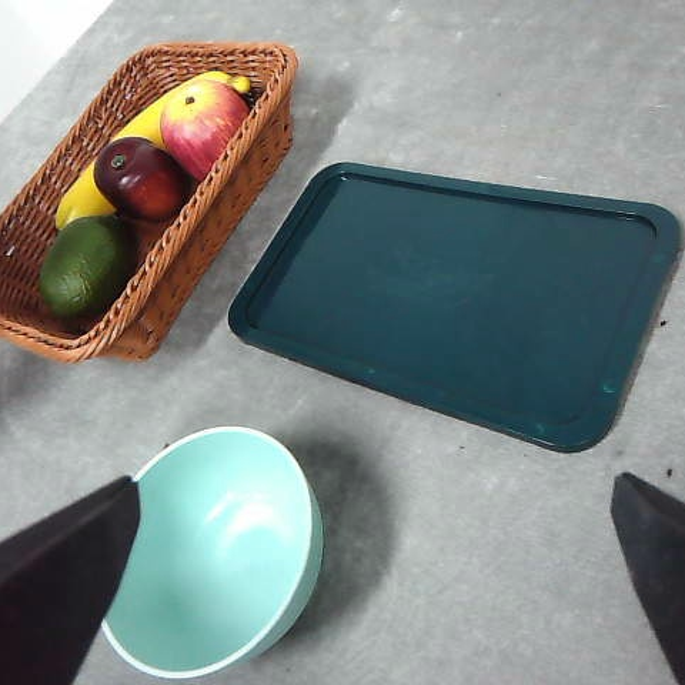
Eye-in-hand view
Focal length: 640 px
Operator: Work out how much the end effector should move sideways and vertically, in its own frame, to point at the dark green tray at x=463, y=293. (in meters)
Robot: Right 0.055 meters, down 0.046 meters.
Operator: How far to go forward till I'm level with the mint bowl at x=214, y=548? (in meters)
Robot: 0.196 meters.
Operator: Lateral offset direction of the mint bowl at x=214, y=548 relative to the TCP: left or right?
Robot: Left.
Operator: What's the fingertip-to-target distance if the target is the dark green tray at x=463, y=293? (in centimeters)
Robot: 29.0 centimeters.
